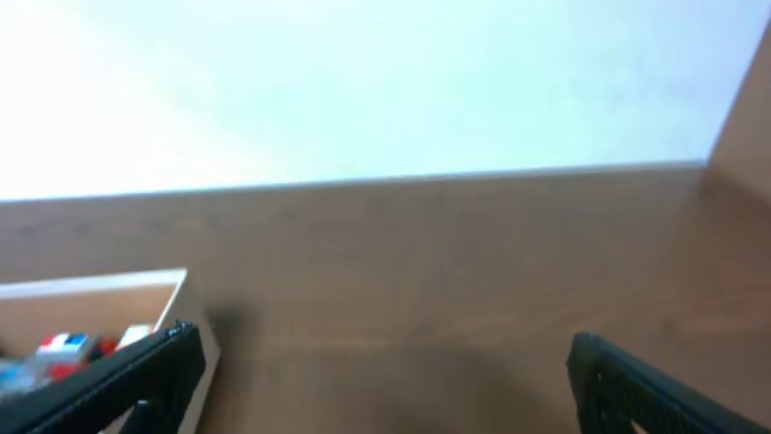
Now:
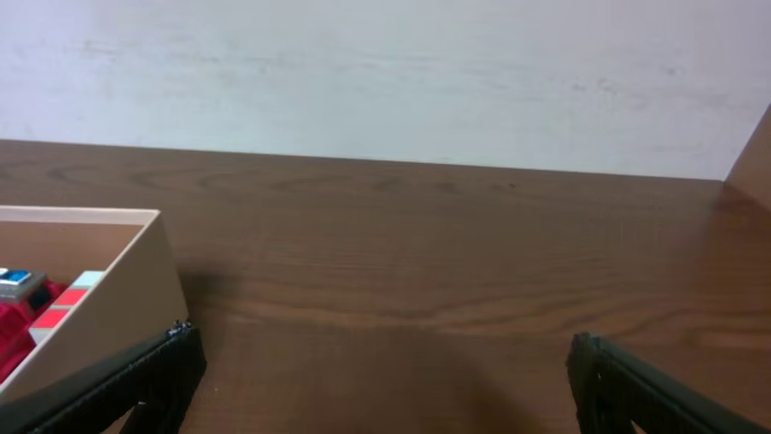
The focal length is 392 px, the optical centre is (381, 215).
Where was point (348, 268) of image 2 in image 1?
[360, 292]
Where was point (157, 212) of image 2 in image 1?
[185, 271]
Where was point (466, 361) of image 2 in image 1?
[474, 369]
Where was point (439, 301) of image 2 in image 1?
[445, 315]
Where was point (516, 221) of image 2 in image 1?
[511, 227]
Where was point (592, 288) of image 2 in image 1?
[586, 286]
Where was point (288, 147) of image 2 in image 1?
[291, 179]
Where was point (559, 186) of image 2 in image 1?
[551, 186]
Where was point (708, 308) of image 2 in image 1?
[696, 292]
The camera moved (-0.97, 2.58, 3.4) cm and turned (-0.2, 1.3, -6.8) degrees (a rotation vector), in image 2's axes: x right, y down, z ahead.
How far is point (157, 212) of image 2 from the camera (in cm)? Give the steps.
Match in image 1: (185, 271)
Lens distortion: small
Corrected for the turn = (185, 271) rotated by (0.2, -1.3, 6.8) degrees = (169, 246)
Shift in y = 246 - 212 = 34 px
Pixels from centre = 246 - 215 = 31 px
Depth = (focal length * move down - pixels from centre * move ahead) / shift = (392 * 2.58 - 31 * 3.4) / 34 = (1011.36 - 105.4) / 34 = 905.96 / 34 = 26.6 cm
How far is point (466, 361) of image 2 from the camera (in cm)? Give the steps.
Match in image 1: (474, 369)
Lens distortion: small
Corrected for the turn = (474, 369) rotated by (0.2, -1.3, 6.8) degrees = (446, 376)
Shift in x = 446 - 466 = -20 px
Pixels from centre = 446 - 381 = 65 px
Depth = (focal length * move right - pixels from centre * move ahead) / shift = (392 * (-0.97) - 65 * 3.4) / (-20) = (-380.24 - 221) / (-20) = -601.24 / (-20) = 30.1 cm
